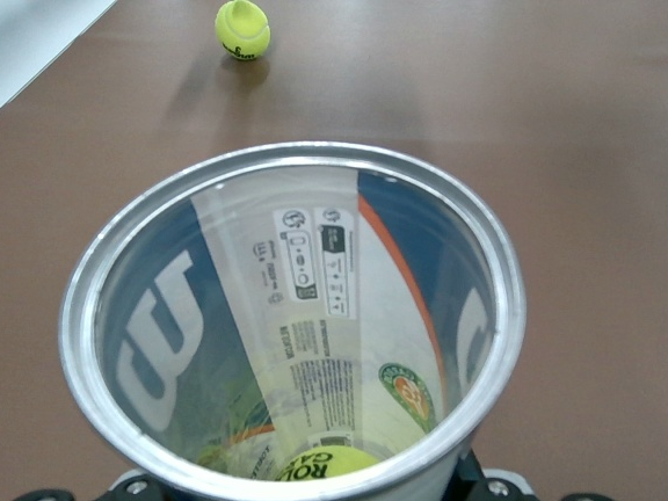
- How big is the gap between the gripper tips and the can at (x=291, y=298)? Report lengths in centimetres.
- about 5.9 cm
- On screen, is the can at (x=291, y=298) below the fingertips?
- no
